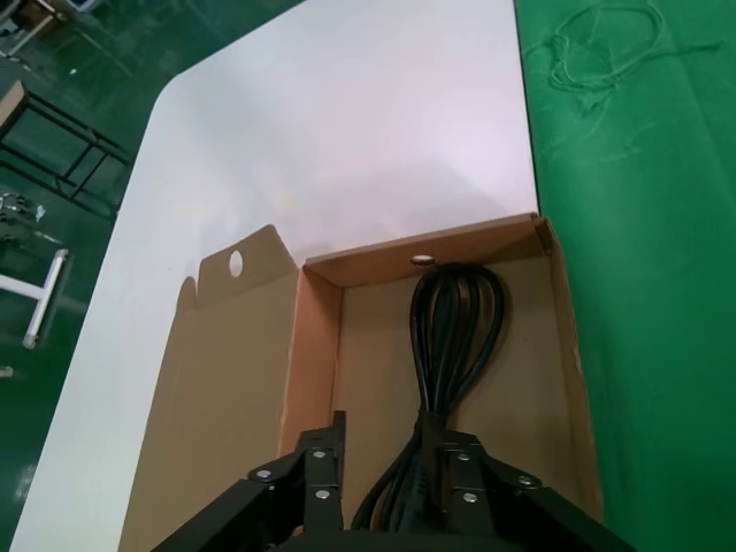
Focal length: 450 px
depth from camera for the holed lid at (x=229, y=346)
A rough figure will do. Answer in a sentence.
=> Along the camera's viewing axis, the holed lid at (x=229, y=346) is 35 cm out.
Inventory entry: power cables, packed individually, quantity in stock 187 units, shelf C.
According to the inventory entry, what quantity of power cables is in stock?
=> The quantity of power cables in stock is 187 units.
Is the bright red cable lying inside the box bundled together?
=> The cable inside the box is bundled together, but it is black rather than bright red.
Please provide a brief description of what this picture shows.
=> A robotic gripper is positioned over an open cardboard box containing a bundled cable, with a white table and a green surface nearby.
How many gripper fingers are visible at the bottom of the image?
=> Two fingers
